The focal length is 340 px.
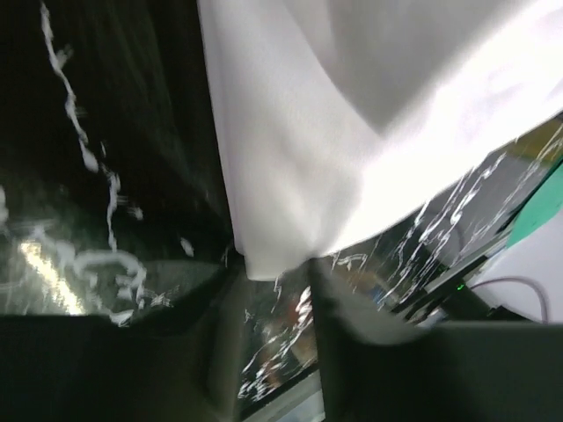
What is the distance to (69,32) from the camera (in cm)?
6.3

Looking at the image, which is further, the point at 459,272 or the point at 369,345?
the point at 459,272

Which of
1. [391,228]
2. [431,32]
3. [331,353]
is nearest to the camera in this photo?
[331,353]

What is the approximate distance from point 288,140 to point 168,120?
3.4 centimetres

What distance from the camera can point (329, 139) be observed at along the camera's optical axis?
0.345 feet

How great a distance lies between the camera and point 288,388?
40.6 centimetres

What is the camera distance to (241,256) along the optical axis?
0.136 meters

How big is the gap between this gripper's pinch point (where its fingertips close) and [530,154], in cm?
30.1

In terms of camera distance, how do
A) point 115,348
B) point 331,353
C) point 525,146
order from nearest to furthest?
point 115,348 → point 331,353 → point 525,146

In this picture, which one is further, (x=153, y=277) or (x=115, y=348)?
(x=153, y=277)

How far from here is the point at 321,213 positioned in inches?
4.99

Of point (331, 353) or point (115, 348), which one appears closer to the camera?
point (115, 348)

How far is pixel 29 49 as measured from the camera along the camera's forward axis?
6.2cm

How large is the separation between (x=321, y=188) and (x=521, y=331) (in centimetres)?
8.8

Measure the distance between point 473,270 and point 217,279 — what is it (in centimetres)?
58.9

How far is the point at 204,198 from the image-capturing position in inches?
4.45

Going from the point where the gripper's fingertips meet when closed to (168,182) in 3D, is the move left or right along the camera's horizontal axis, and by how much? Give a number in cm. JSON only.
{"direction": "left", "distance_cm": 3.1}

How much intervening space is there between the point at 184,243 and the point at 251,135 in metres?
0.049

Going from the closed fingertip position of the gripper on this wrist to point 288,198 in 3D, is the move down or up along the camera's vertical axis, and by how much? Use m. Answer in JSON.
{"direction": "up", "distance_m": 0.025}

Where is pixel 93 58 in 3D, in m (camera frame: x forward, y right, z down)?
(0.068, -0.038, -0.031)

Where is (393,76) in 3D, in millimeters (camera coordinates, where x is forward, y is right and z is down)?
(99, 32, -40)

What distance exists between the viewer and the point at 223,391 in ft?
0.259

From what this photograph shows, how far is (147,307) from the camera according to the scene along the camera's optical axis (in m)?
0.135

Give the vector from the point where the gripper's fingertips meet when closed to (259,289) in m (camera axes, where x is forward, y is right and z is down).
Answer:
(0.032, -0.011, 0.020)

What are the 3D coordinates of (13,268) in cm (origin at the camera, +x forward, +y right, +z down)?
(9.0, -7.1, 1.4)

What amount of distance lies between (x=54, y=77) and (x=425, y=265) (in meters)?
0.384

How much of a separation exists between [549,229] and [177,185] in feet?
2.783
